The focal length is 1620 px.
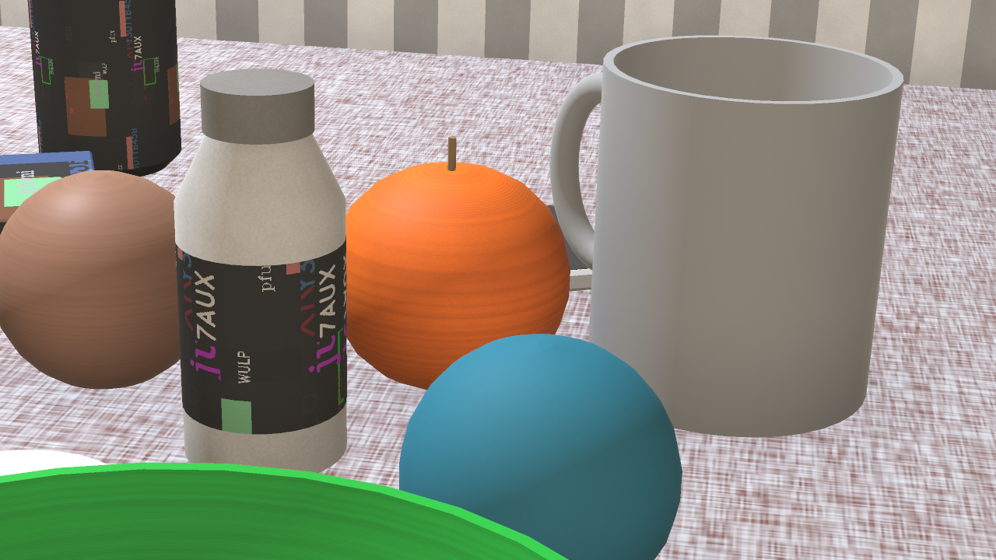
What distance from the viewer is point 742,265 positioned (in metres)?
0.461

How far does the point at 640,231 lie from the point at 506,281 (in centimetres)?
4.2

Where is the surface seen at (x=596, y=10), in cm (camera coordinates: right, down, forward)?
(5.6, -15.4, 92.4)

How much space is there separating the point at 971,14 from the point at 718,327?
492 millimetres

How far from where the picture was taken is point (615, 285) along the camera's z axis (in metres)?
0.488

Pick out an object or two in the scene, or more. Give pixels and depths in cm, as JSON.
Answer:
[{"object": "mug", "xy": [735, 223], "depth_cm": 45.7}]

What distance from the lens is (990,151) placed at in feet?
2.572

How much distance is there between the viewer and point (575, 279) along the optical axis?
587mm

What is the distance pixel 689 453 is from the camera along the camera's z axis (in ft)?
1.539

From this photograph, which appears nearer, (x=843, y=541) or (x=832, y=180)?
(x=843, y=541)

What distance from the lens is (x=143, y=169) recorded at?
70.1cm

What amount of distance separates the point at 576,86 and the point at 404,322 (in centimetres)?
11.5

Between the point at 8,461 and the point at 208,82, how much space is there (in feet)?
0.363

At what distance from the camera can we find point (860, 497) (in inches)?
17.60

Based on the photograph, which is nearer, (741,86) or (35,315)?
(35,315)

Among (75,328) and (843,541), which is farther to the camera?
(75,328)

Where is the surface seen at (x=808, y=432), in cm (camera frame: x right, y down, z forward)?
(9.3, 4.6, 48.5)
